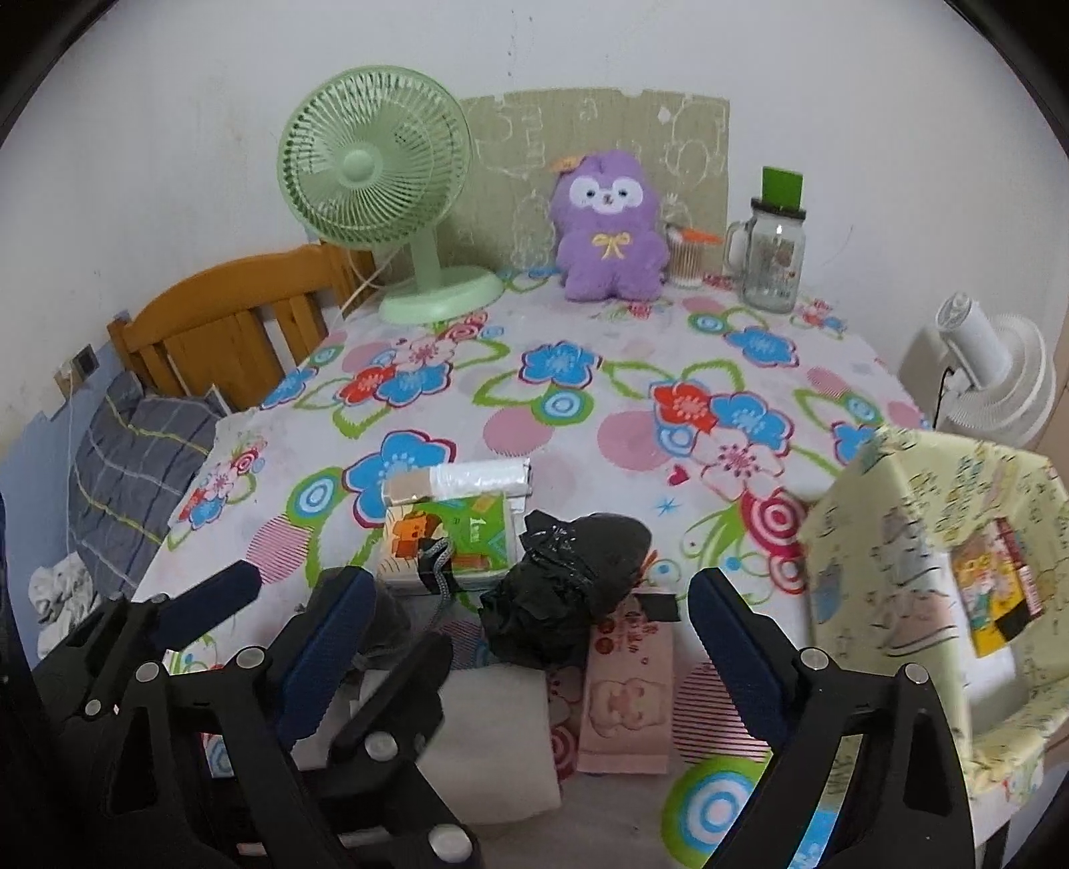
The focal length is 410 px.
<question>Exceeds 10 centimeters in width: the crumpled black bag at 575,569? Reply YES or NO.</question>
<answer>NO</answer>
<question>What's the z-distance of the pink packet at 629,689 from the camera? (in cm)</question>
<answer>That's 15.8 centimeters.</answer>
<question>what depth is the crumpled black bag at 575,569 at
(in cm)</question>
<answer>Depth: 17.2 centimeters.</answer>
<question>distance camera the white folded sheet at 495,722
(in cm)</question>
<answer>I'd estimate 14.5 centimeters.</answer>
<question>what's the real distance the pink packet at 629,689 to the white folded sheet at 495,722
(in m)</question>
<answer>Roughly 0.060 meters.</answer>
